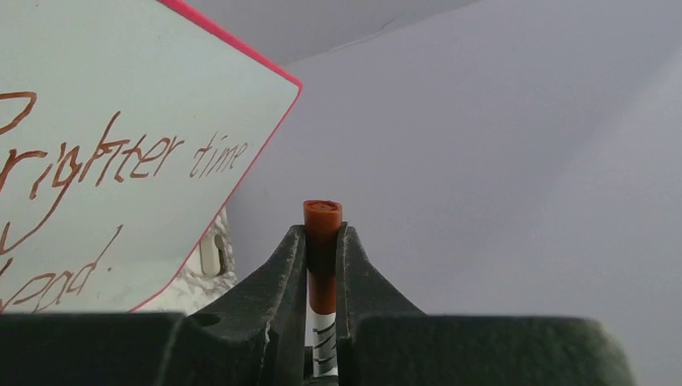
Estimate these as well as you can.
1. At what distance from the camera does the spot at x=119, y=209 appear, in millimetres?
287 mm
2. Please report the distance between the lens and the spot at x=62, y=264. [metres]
0.267 m
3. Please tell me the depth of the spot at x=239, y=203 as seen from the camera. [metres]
0.890 m
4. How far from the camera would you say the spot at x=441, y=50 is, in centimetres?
87.0 cm
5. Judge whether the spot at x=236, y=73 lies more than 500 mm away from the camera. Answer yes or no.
no
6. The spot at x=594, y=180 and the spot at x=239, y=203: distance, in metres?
0.661 m
